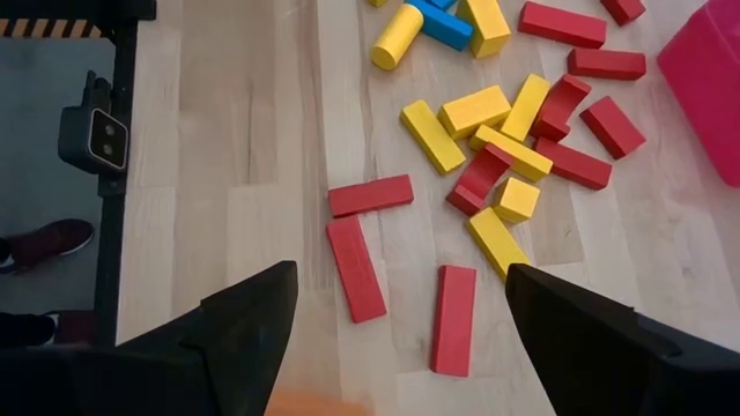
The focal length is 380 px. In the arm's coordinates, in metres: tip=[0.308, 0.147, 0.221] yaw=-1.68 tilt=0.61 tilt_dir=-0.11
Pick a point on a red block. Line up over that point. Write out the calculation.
Red block: at (365, 304)
Spot straight below the gripper: (384, 294)
Error right in the image: about -0.016 m
Error up in the image: about -0.009 m
Image right, in the arm's axes = (cos(yaw), sin(yaw)) = (cos(-1.68), sin(-1.68)) = (-0.109, -0.994)
Image up, in the arm's axes = (-sin(yaw), cos(yaw)) = (0.994, -0.109)
Move = error right * image right + error up * image up = -0.016 * (-0.109, -0.994) + (-0.009) * (0.994, -0.109) = (-0.007, 0.017) m
Target = tip + move = (0.308, 0.147) + (-0.007, 0.017) = (0.301, 0.164) m
Length of the move = sqrt((-0.007)^2 + 0.017^2) = 0.018 m
Lined up before moving (within 0.02 m)? 0.018 < 0.02, so yes
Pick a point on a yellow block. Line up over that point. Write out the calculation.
Yellow block: at (437, 145)
Spot straight below the gripper: (384, 294)
Error right in the image: about 0.051 m
Error up in the image: about 0.137 m
Image right, in the arm's axes = (cos(yaw), sin(yaw)) = (cos(-1.68), sin(-1.68)) = (-0.109, -0.994)
Image up, in the arm's axes = (-sin(yaw), cos(yaw)) = (0.994, -0.109)
Move = error right * image right + error up * image up = 0.051 * (-0.109, -0.994) + 0.137 * (0.994, -0.109) = (0.131, -0.066) m
Target = tip + move = (0.308, 0.147) + (0.131, -0.066) = (0.439, 0.081) m
Length of the move = sqrt(0.131^2 + (-0.066)^2) = 0.147 m
Lined up before moving (within 0.02 m)? 0.147 >= 0.02, so no
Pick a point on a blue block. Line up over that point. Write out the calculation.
Blue block: at (445, 28)
Spot straight below the gripper: (384, 294)
Error right in the image: about 0.064 m
Error up in the image: about 0.261 m
Image right, in the arm's axes = (cos(yaw), sin(yaw)) = (cos(-1.68), sin(-1.68)) = (-0.109, -0.994)
Image up, in the arm's axes = (-sin(yaw), cos(yaw)) = (0.994, -0.109)
Move = error right * image right + error up * image up = 0.064 * (-0.109, -0.994) + 0.261 * (0.994, -0.109) = (0.252, -0.092) m
Target = tip + move = (0.308, 0.147) + (0.252, -0.092) = (0.560, 0.055) m
Length of the move = sqrt(0.252^2 + (-0.092)^2) = 0.268 m
Lined up before moving (within 0.02 m)? 0.268 >= 0.02, so no
